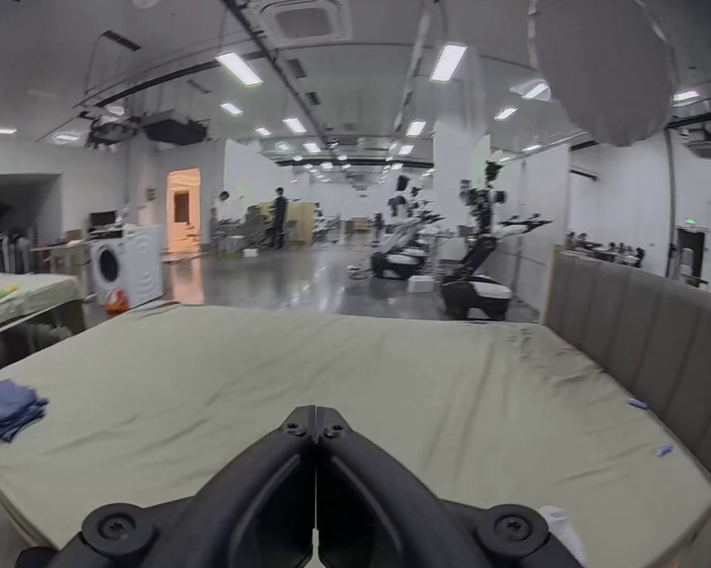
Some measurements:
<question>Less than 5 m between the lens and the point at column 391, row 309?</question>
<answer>Yes</answer>
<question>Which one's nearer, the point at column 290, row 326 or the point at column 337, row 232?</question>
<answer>The point at column 290, row 326 is in front.</answer>
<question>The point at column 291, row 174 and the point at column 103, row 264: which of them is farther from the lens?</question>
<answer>I think the point at column 291, row 174.</answer>
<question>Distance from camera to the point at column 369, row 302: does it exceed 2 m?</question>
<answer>Yes</answer>
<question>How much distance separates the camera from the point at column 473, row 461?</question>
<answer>The camera is 0.44 m from the point at column 473, row 461.</answer>
